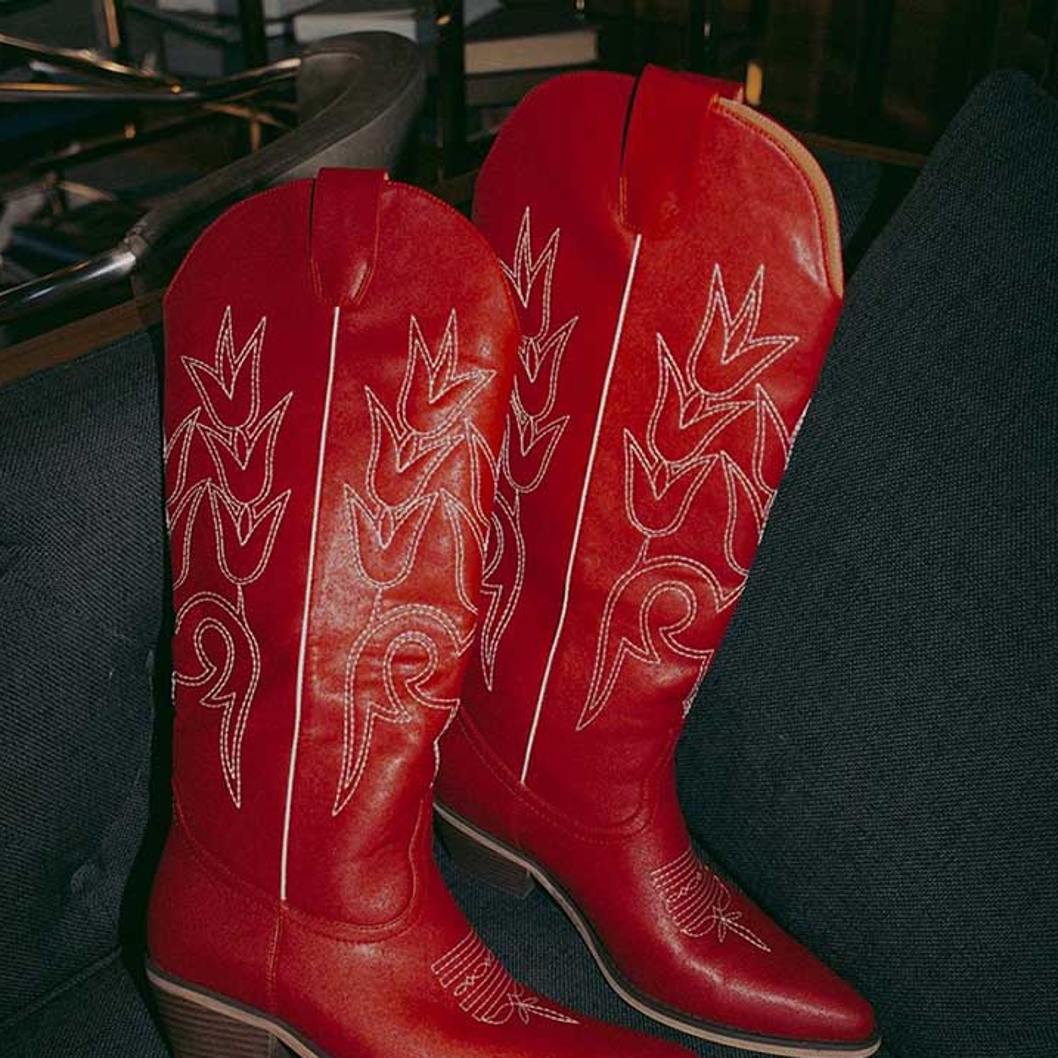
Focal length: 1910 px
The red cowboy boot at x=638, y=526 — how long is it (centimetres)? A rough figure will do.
42

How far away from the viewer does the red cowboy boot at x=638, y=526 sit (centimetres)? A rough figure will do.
85

